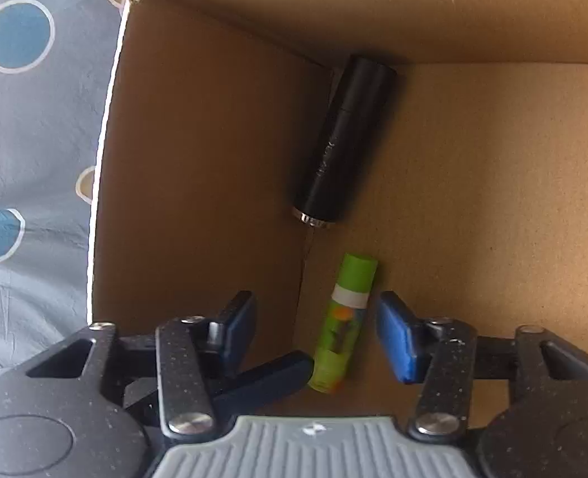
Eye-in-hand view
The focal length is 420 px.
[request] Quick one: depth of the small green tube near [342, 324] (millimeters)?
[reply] 189 mm
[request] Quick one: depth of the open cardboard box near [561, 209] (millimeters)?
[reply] 133 mm
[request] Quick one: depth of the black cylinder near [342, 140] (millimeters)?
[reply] 181 mm
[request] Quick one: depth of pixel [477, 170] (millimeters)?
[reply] 157 mm
